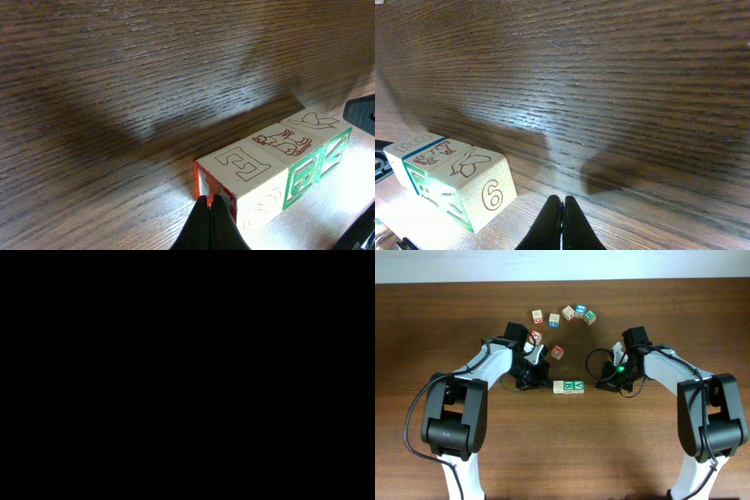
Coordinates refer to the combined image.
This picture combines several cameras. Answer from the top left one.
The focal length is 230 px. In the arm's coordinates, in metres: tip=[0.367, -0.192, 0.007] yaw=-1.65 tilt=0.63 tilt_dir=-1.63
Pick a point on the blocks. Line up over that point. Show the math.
Blocks: pixel (278, 143)
Spot straight below the gripper: (187, 183)
Gap right in the image ≈ 0.045 m
Gap up in the image ≈ 0.015 m
Image right, in the arm's axes = (cos(yaw), sin(yaw)) = (cos(-1.65), sin(-1.65)) = (-0.079, -0.997)
Image up, in the arm's axes = (-sin(yaw), cos(yaw)) = (0.997, -0.079)
Move = gap right × image right + gap up × image up = 0.045 × (-0.079, -0.997) + 0.015 × (0.997, -0.079) = (0.011, -0.046) m
Goal = tip + move = (0.367, -0.192) + (0.011, -0.046) = (0.378, -0.238) m
Length of the move = √(0.011² + (-0.046)²) = 0.047 m
Lined up before the move (within 0.02 m)? 0.047 ≥ 0.02, so no
